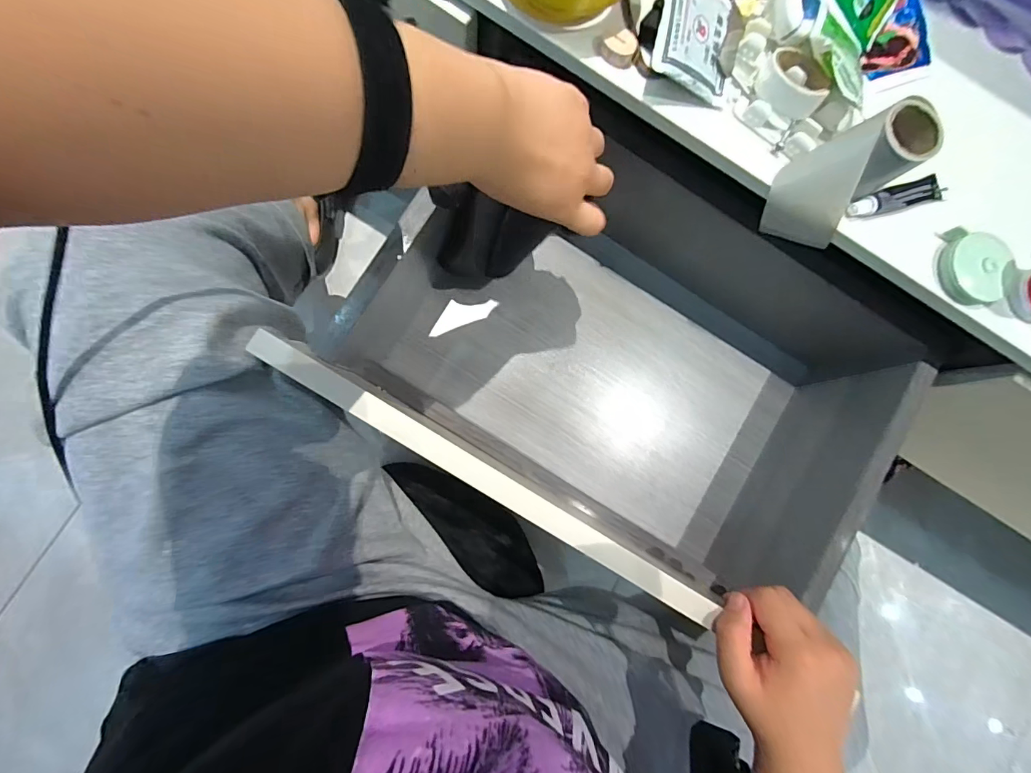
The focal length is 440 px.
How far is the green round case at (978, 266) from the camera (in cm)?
32.1
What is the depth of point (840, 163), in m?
0.28
